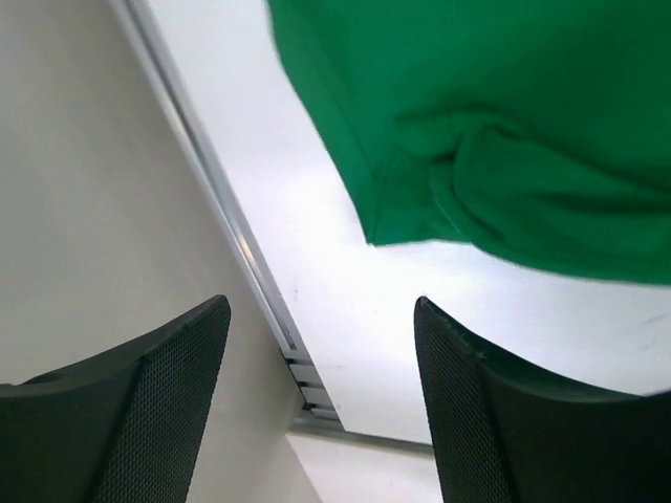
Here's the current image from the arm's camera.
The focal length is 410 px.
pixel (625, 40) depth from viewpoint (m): 0.154
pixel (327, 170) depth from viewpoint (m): 0.240
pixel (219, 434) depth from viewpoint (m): 0.335
